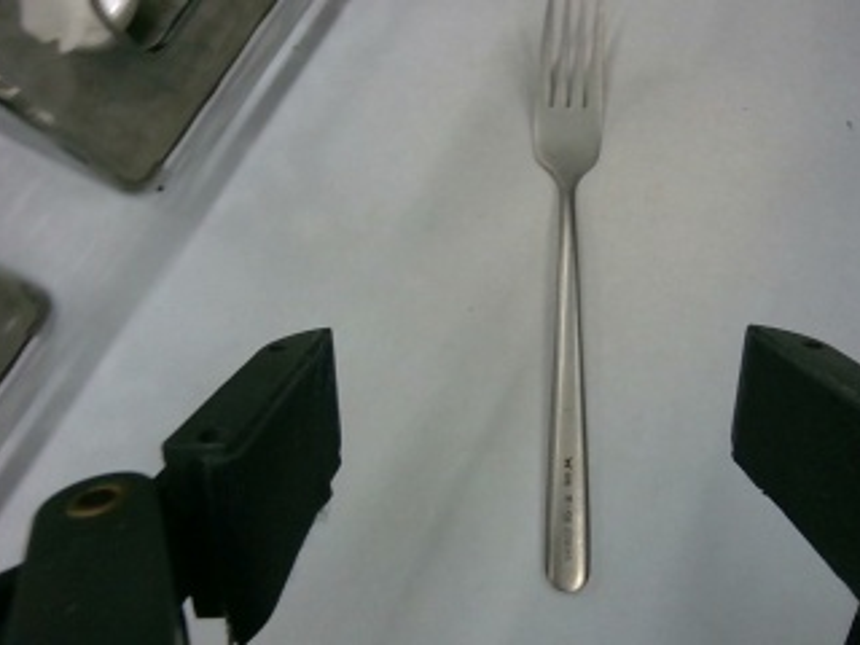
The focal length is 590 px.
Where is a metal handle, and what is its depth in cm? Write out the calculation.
Location: (568, 528)
Edge pixels: (567, 189), (567, 589)
Size in the image = 589 - 189 = 400 px
True size ≈ 12.7 cm
Distance from the camera = focal length · true size / size in the image = 590 · 12.7 / 400 = 18.7 cm
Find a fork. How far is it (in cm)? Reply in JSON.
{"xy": [568, 98], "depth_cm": 20.9}
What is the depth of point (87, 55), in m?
0.157
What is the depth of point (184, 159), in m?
0.204
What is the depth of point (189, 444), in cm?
6.6
